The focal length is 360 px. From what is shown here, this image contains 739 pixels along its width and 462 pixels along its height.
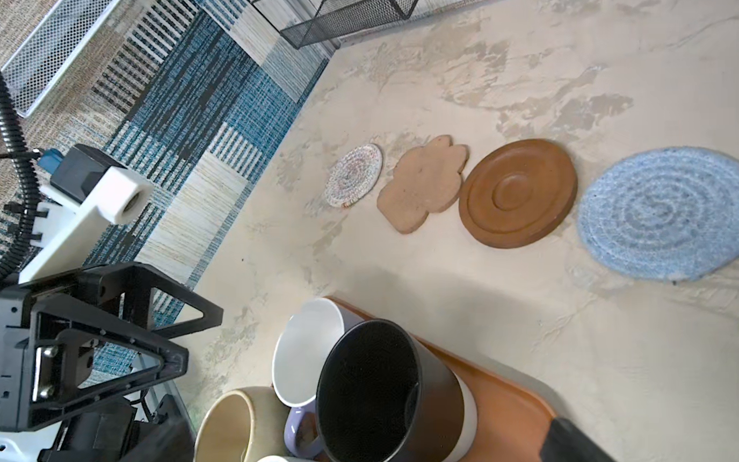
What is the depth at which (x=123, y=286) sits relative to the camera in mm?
287

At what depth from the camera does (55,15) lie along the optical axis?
55.4 centimetres

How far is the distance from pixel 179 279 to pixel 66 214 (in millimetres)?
602

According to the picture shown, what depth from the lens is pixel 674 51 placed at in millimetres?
323

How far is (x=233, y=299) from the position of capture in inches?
23.95

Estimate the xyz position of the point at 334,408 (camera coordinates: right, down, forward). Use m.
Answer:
(-0.026, 0.122, 0.265)

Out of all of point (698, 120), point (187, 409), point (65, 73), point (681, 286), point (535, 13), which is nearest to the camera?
point (681, 286)

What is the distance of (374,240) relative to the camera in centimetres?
45.7

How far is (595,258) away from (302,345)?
0.865 feet

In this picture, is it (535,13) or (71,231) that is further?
(535,13)

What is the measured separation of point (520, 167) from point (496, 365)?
0.179 m

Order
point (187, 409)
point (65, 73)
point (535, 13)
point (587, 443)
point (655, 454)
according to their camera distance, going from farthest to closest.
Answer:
point (65, 73)
point (187, 409)
point (535, 13)
point (655, 454)
point (587, 443)

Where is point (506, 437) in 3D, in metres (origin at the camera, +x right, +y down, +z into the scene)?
(0.101, 0.142, 0.265)

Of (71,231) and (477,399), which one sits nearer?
(71,231)

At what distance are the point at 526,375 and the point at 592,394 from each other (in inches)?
1.75

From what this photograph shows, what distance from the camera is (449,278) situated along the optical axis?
0.363 m

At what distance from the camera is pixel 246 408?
1.162 ft

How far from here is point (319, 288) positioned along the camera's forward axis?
0.483 metres

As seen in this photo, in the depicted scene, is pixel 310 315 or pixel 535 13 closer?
pixel 310 315

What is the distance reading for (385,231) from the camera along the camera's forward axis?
452 millimetres

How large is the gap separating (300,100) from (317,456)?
0.756m

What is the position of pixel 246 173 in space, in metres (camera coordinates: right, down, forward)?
(-0.280, -0.122, 0.830)

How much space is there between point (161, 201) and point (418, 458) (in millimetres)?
707
